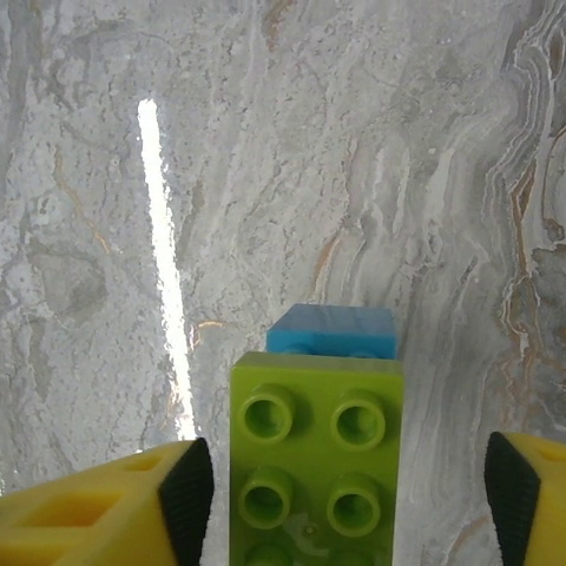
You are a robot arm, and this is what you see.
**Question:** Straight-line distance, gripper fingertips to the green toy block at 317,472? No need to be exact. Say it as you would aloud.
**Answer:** one centimetre

